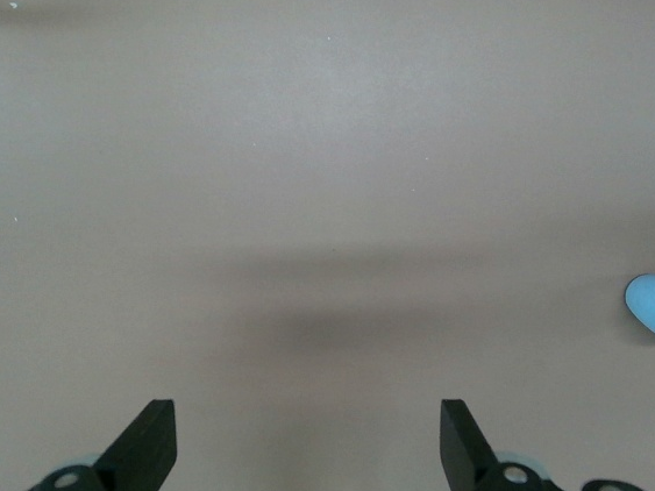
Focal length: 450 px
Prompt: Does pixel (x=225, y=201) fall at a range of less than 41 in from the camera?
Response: yes

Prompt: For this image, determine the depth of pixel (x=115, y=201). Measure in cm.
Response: 54.3

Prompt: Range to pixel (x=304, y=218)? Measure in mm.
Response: 538

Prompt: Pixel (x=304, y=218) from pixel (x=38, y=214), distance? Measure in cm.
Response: 32.3

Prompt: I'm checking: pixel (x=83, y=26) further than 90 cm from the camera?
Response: no

